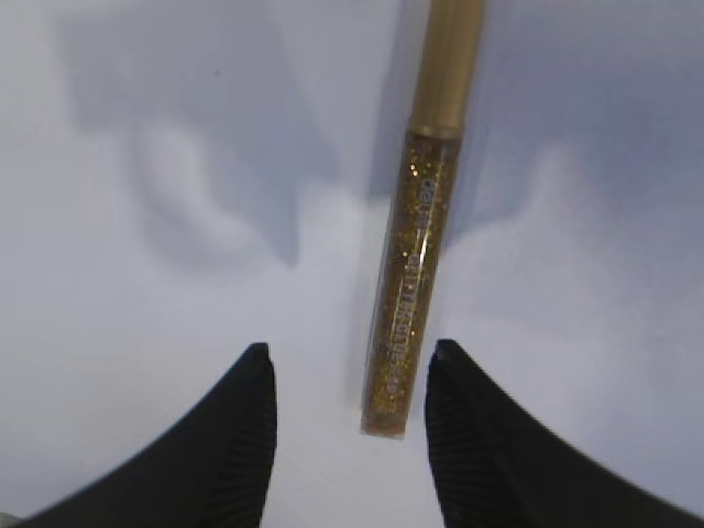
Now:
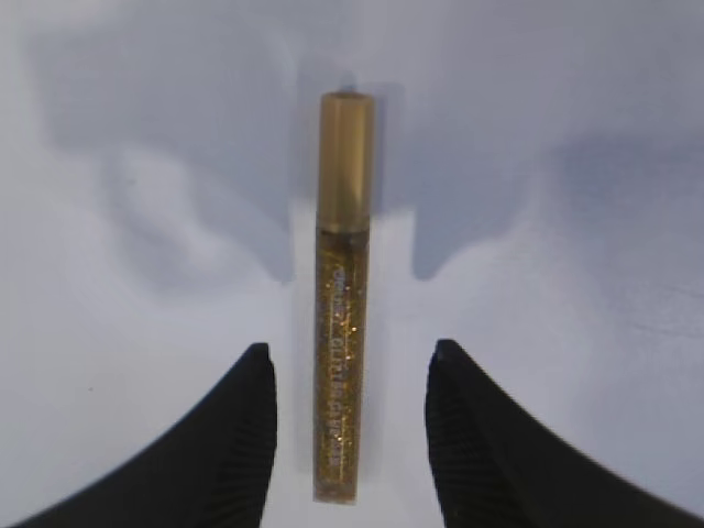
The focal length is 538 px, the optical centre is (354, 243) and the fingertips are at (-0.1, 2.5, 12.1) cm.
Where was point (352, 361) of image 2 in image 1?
[425, 281]
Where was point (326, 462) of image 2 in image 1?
[382, 389]
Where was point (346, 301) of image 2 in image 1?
[430, 215]
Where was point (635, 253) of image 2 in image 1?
out of view
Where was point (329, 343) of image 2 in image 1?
[405, 260]
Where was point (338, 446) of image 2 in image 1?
[396, 372]
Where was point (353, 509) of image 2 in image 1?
[400, 445]
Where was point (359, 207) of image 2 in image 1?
[456, 112]
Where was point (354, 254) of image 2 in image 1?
[445, 164]
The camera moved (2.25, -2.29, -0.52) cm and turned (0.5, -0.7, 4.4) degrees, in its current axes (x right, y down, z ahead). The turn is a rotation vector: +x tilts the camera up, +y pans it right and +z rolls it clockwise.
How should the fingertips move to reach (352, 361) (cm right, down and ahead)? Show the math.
In image 1: (425, 281)
Lens distortion: small
With the camera's turn undone = (425, 281) rotated by (-0.5, 0.7, -4.4) degrees = (435, 280)
Parallax in x = 435 - 352 = 83 px
Pixels from centre = 435 - 354 = 81 px
Depth = (focal length * move right - pixels from centre * move ahead) / parallax = (538 * 2.25 - 81 * (-0.52)) / 83 = (1210.5 - (-42.12)) / 83 = 1252.62 / 83 = 15.1 cm
Right of the camera = (x - centre x) * depth / focal length = (352 - 354) * 15.1 / 538 = -0.1 cm
Down from the camera = (y - centre y) * depth / focal length = (361 - 243) * 15.1 / 538 = 3.3 cm
Offset = (right, down, depth) - fingertips = (-0.1, 3.3, 15.1) - (-0.1, 2.5, 12.1) = (0.0, 0.8, 3.0) cm
Between the fingers? no
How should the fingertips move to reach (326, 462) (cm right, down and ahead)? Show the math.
In image 1: (382, 389)
Lens distortion: small
With the camera's turn undone = (382, 389) rotated by (-0.5, 0.7, -4.4) degrees = (400, 391)
Parallax in x = 400 - 326 = 74 px
Pixels from centre = 400 - 354 = 46 px
Depth = (focal length * move right - pixels from centre * move ahead) / parallax = (538 * 2.25 - 46 * (-0.52)) / 74 = (1210.5 - (-23.92)) / 74 = 1234.42 / 74 = 16.7 cm
Right of the camera = (x - centre x) * depth / focal length = (326 - 354) * 16.7 / 538 = -0.9 cm
Down from the camera = (y - centre y) * depth / focal length = (462 - 243) * 16.7 / 538 = 6.8 cm
Offset = (right, down, depth) - fingertips = (-0.9, 6.8, 16.7) - (-0.1, 2.5, 12.1) = (-0.8, 4.3, 4.6) cm
Between the fingers? no
